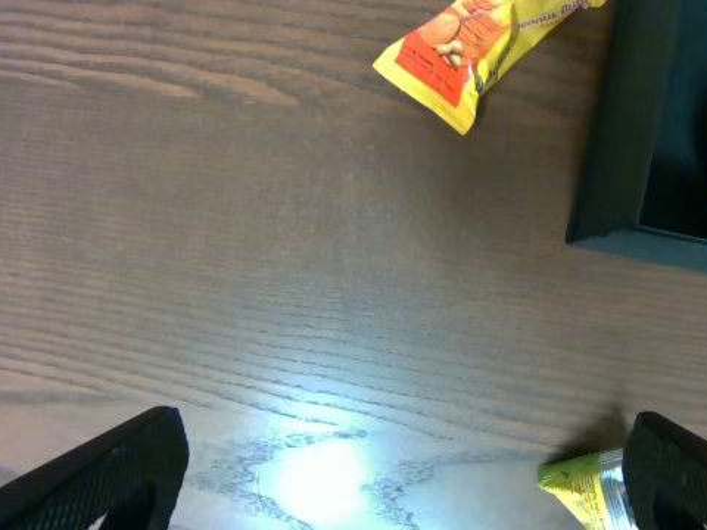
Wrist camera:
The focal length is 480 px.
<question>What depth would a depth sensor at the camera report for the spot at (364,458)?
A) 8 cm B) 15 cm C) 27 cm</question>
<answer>C)</answer>
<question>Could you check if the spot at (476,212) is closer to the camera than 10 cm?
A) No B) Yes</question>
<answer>A)</answer>
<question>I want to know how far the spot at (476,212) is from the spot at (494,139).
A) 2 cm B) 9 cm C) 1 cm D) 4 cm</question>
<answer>D)</answer>
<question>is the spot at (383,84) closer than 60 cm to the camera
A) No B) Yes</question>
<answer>B)</answer>
